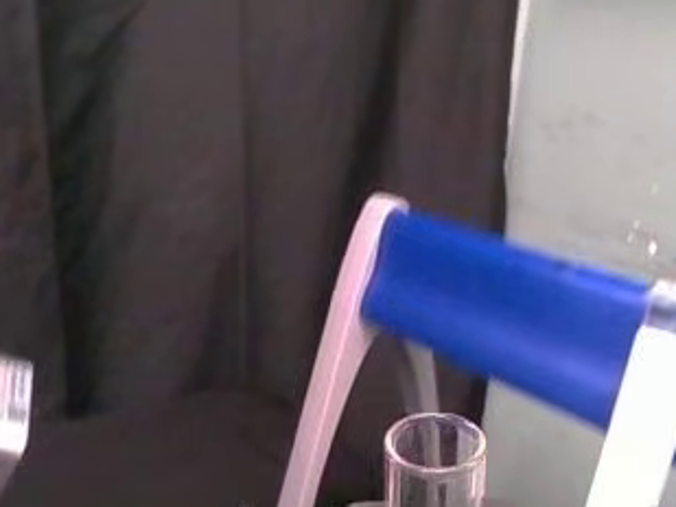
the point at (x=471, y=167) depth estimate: 0.979 metres
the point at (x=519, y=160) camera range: 0.993 metres
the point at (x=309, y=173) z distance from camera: 0.894 metres
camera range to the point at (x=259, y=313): 0.923 metres
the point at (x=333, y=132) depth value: 0.890 metres
